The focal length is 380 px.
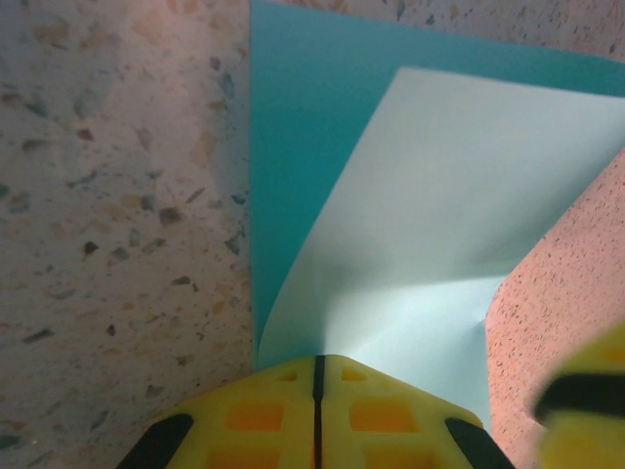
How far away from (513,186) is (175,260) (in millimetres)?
106

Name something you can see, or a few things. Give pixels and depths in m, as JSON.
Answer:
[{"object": "paper", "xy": [439, 195], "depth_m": 0.098}]

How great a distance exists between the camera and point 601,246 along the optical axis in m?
0.213

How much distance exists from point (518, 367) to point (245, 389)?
18.2 cm

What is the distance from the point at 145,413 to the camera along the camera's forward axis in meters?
0.068

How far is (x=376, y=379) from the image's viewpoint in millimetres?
75

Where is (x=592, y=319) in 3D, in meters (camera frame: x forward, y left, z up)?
(0.271, -0.202, -0.062)

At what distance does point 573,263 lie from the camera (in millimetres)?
194

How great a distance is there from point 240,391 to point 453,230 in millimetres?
72

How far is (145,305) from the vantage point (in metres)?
0.061

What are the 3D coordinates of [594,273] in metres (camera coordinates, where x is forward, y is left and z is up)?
(0.226, -0.169, -0.023)

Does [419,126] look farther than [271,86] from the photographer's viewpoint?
Yes

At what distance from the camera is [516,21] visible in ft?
0.305

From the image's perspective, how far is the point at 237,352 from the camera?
0.251ft

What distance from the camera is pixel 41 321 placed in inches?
2.07

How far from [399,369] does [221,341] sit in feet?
0.224

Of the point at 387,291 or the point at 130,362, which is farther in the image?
the point at 387,291

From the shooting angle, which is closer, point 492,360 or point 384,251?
point 384,251
